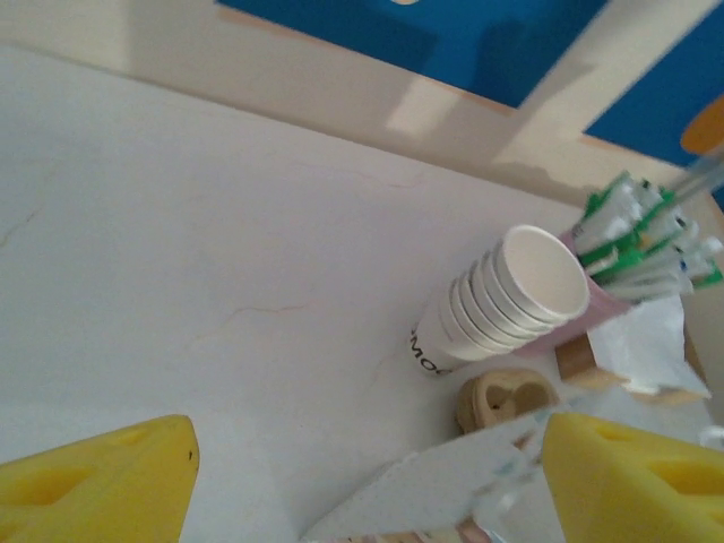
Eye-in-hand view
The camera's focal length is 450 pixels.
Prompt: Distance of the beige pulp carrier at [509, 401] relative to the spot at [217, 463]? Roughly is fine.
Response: 297 mm.

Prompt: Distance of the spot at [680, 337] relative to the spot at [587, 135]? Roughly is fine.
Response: 332 mm.

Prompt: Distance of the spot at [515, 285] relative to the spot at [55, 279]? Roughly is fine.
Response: 394 mm.

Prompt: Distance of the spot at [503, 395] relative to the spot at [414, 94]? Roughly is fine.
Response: 400 mm.

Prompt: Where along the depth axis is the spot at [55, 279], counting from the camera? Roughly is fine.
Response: 391 mm.

